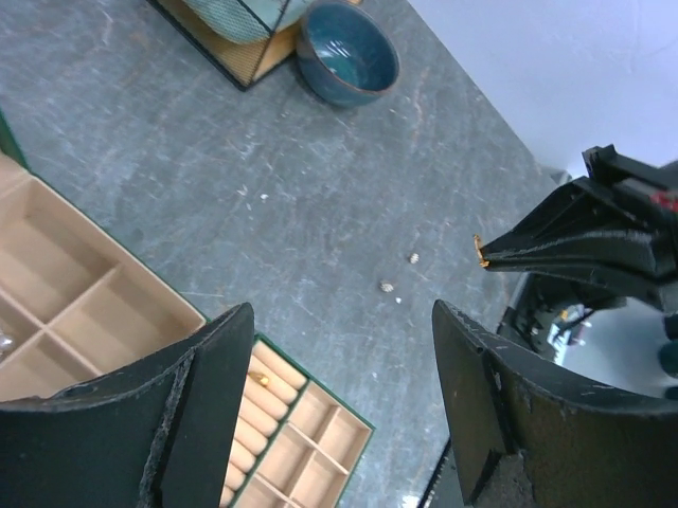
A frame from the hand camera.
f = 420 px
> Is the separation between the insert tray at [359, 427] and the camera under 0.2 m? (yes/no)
no
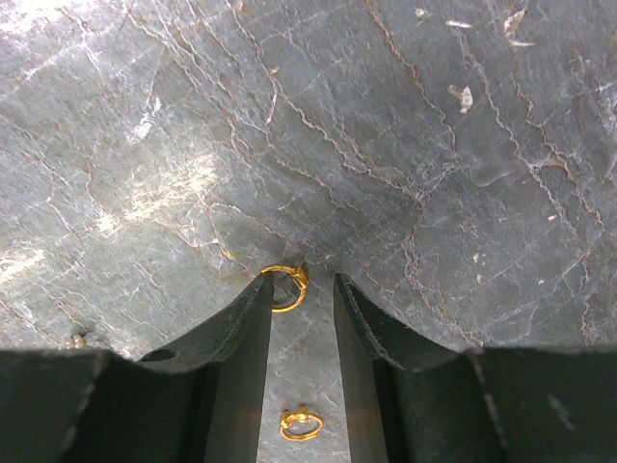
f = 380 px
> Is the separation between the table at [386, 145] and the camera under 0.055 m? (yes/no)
no
